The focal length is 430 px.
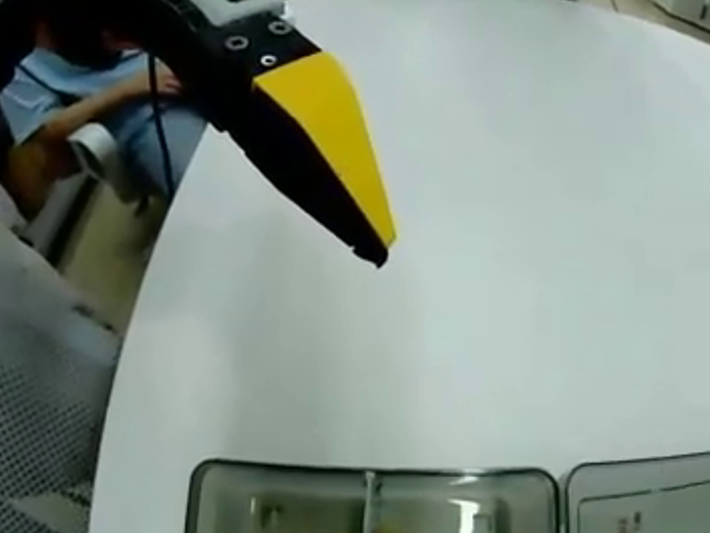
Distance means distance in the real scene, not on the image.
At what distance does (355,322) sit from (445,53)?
0.29 meters

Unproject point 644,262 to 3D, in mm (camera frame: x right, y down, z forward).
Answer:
(164, -10, 204)

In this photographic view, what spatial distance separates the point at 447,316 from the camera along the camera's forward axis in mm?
194

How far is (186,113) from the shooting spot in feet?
2.65

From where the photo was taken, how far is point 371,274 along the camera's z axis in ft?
0.70

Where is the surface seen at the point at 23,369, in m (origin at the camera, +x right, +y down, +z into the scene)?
(-0.165, 0.041, 0.160)

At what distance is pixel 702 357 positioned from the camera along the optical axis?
166 millimetres

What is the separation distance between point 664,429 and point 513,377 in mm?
81

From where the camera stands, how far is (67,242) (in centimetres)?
138.0

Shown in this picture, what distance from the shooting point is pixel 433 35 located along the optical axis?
0.39 metres

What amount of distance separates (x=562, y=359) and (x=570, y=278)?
48 millimetres

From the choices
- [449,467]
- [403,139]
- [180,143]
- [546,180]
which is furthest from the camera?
[180,143]

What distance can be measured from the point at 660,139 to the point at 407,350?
0.29 meters

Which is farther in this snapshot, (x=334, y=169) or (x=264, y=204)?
(x=264, y=204)

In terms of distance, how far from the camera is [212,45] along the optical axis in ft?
0.29

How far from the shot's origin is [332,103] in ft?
0.30

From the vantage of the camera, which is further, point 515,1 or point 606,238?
point 515,1
